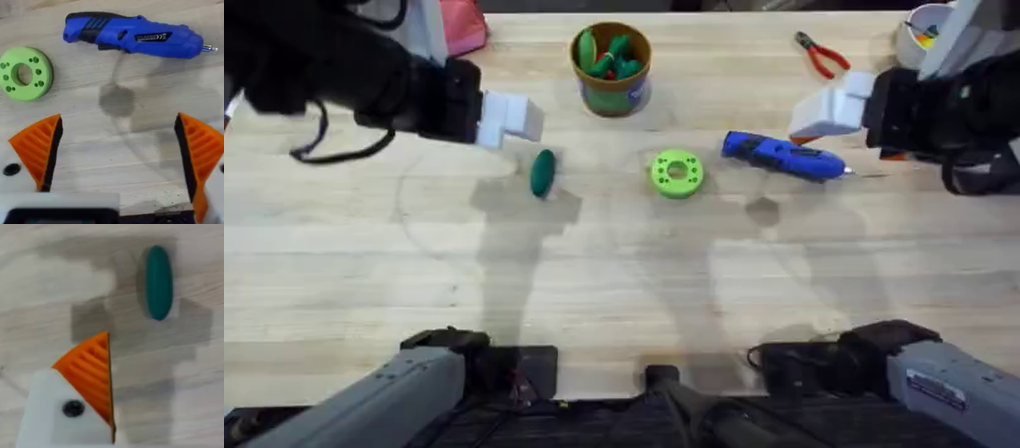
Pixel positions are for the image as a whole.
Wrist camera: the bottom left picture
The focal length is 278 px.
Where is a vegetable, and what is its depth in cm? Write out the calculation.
Pixel: (157, 271)
Opposite edges: (159, 246), (159, 319)
Span in the image = 319 - 246 = 73 px
True span ≈ 8.9 cm
Depth = focal length * true span / span in the image = 278 * 8.9 / 73 = 33.9 cm
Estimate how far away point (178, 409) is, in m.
0.399
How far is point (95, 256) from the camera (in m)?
0.368
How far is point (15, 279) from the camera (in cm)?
36.9
